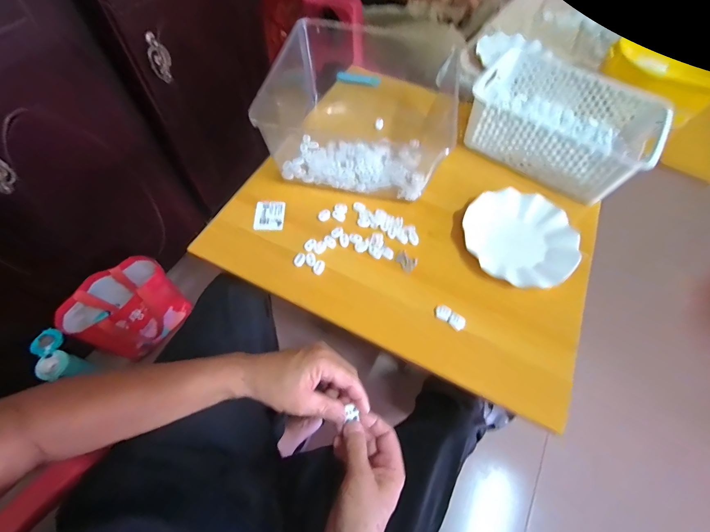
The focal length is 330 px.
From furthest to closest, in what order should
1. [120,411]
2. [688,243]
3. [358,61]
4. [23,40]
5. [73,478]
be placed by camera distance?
[688,243]
[358,61]
[23,40]
[73,478]
[120,411]

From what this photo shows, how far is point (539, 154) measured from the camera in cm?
58.2

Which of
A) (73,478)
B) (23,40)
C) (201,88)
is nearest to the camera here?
(73,478)

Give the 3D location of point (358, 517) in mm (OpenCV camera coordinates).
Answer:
(3, 240, 313)

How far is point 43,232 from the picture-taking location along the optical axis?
0.67 meters

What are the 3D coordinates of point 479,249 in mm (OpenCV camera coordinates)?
(200, -27, 527)

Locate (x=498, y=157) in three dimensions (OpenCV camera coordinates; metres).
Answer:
(0.280, -0.212, 0.641)

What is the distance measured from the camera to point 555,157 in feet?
1.86

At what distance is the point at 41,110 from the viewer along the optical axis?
0.58 meters

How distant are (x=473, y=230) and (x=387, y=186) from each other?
0.559ft

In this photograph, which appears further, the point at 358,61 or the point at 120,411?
the point at 358,61

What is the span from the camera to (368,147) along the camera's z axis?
63.4cm

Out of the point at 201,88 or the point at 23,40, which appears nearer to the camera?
the point at 23,40

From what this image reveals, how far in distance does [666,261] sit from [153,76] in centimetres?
191.7

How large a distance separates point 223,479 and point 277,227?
37.4cm

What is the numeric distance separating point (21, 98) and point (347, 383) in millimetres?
706

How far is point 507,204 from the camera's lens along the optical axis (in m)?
0.58

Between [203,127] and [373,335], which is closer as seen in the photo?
[373,335]

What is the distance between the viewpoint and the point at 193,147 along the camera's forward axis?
2.988 ft

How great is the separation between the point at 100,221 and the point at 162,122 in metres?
0.28

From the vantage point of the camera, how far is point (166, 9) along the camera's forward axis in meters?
0.66

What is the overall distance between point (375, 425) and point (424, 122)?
0.57 metres

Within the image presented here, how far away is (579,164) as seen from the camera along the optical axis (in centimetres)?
55.0
